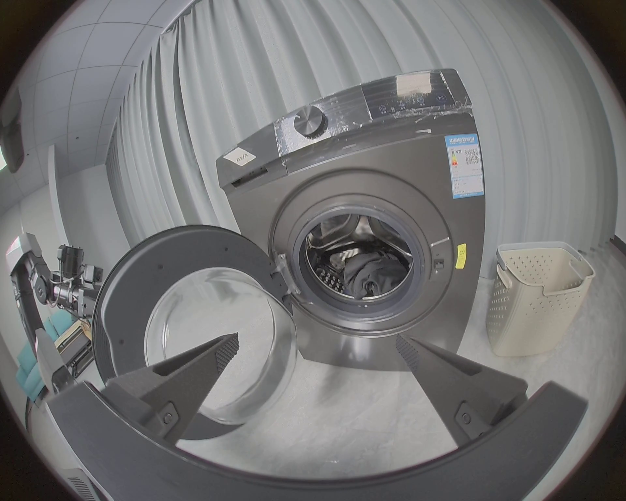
<question>What is the true 3D distance from the spot at x=328, y=115 to the spot at x=416, y=290? Answer in a sentence.</question>
<answer>I'd say 41.1 cm.</answer>
<question>What is the true 3D distance from the spot at x=432, y=217 to the spot at x=385, y=377? Answer in a sentence.</question>
<answer>I'd say 58.0 cm.</answer>
<question>What is the true 3D distance from the spot at x=273, y=175 to the spot at x=209, y=199? Answer in a sentence.</question>
<answer>I'd say 95.5 cm.</answer>
<question>i need the depth for the spot at x=446, y=230
Tell me briefly.</question>
<answer>Roughly 27.7 cm from the viewpoint.</answer>
<question>Tell me the distance between the camera and the spot at x=328, y=115. Answer in a sentence.</question>
<answer>Its depth is about 25.8 cm.</answer>
